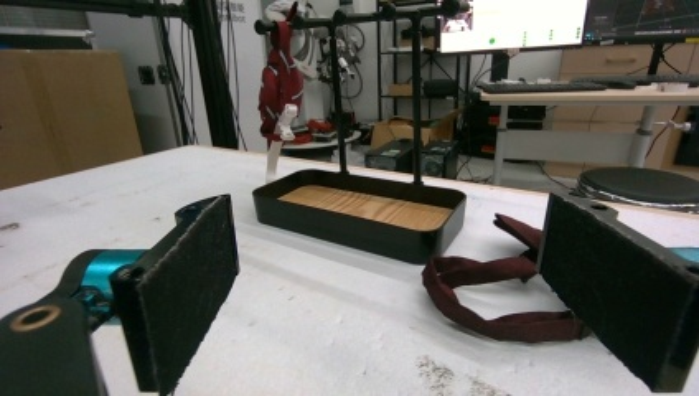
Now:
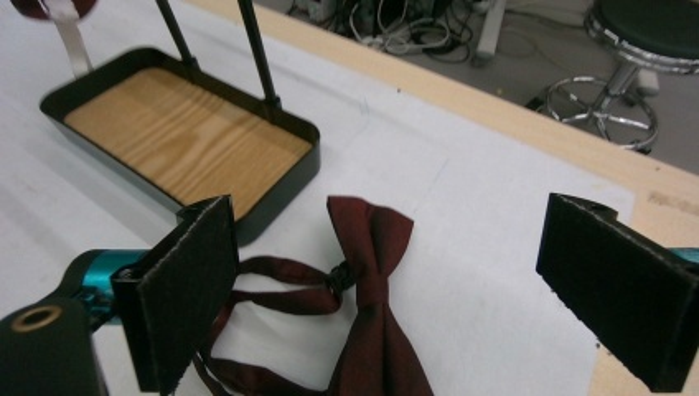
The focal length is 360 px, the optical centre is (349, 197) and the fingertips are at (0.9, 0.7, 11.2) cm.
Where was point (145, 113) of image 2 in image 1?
[318, 203]
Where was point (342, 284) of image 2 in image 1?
[532, 254]
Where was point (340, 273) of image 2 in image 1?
[528, 252]
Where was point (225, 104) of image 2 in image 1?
[373, 196]
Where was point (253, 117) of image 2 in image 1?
[398, 201]
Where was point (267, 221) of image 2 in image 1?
[448, 243]
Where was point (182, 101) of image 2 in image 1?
[340, 197]
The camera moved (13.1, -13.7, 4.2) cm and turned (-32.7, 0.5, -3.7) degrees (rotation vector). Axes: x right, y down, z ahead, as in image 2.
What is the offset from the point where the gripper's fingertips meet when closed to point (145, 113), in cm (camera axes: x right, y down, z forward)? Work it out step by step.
Same point in image 1: (318, 203)
Lens distortion: small
Without the rotation = (318, 203) rotated by (32.7, -0.5, 3.7) degrees = (316, -28)
Disparity in x = 316 − 145 = 171 px
Pixels from centre = 316 − 349 = -33 px
Depth = (focal length × move right − pixels from centre × move ahead) / disparity = (360 × 13.1 − (-33) × 4.2) / 171 = (4716 − (-138.6)) / 171 = 4854.6 / 171 = 28.4 cm
Right of the camera = (x − centre x) × depth / focal length = (145 − 349) × 28.4 / 360 = -16.1 cm
Down from the camera = (y − centre y) × depth / focal length = (113 − 197) × 28.4 / 360 = -6.6 cm
From the fingertips = (right, down, depth) − fingertips = (-16.1, -6.6, 28.4) − (0.9, 0.7, 11.2) = (-17.0, -7.3, 17.2) cm
Would the fingertips close on that exact spot? no
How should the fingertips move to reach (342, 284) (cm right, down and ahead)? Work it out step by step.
Same point in image 1: (532, 254)
Lens distortion: small
Without the rotation = (532, 254) rotated by (32.7, -0.5, 3.7) degrees = (543, 53)
Disparity in y = 53 − 284 = -231 px
Pixels from centre = 53 − 197 = -144 px
Depth = (focal length × move down − pixels from centre × move ahead) / disparity = (360 × (-13.7) − (-144) × 4.2) / (-231) = (-4932 − (-604.8)) / (-231) = -4327.2 / (-231) = 18.7 cm
Right of the camera = (x − centre x) × depth / focal length = (342 − 349) × 18.7 / 360 = -0.4 cm
Down from the camera = (y − centre y) × depth / focal length = (284 − 197) × 18.7 / 360 = 4.5 cm
From the fingertips = (right, down, depth) − fingertips = (-0.4, 4.5, 18.7) − (0.9, 0.7, 11.2) = (-1.3, 3.8, 7.5) cm
Would the fingertips close on that exact spot? no
